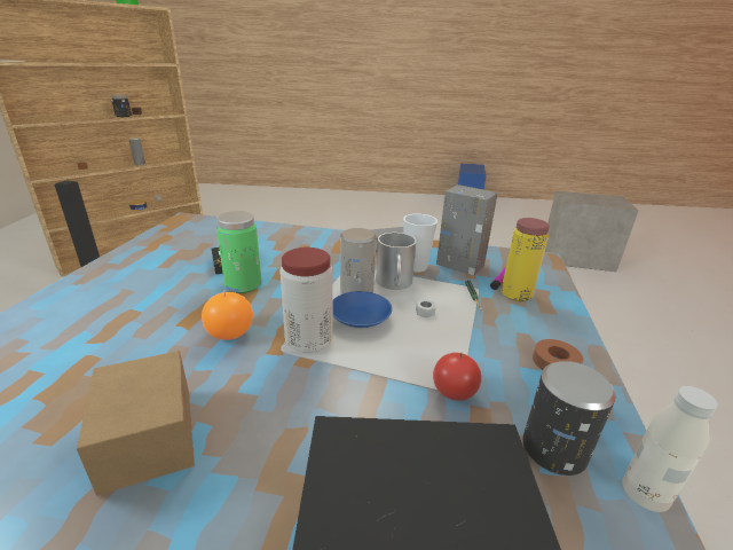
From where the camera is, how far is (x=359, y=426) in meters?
0.482

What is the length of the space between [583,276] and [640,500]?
206.1cm

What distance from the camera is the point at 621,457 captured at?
49.8cm

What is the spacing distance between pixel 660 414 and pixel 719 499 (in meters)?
1.095

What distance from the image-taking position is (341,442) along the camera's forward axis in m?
0.462

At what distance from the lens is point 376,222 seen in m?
2.896

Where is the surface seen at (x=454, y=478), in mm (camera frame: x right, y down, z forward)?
(90, 208, 428)

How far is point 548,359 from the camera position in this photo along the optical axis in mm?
627

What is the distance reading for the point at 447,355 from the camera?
0.565 metres

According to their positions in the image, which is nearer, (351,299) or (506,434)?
(506,434)

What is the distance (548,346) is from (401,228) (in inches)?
18.79

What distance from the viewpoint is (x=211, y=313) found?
63.3cm

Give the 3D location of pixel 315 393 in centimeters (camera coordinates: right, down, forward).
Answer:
(-7.0, 16.3, 57.4)

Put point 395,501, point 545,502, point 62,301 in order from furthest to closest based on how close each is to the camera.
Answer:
point 62,301 → point 545,502 → point 395,501

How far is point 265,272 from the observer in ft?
2.884

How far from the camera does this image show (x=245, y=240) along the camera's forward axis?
75.0 cm

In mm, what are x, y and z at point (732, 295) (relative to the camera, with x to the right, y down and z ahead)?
(1891, 104, 2160)

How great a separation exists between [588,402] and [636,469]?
10.0cm

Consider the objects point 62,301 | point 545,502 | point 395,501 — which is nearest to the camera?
point 395,501

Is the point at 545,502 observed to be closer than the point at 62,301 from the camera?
Yes

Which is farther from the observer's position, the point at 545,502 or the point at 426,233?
the point at 426,233

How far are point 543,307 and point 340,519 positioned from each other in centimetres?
56.6

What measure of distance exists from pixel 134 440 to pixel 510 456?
392 mm
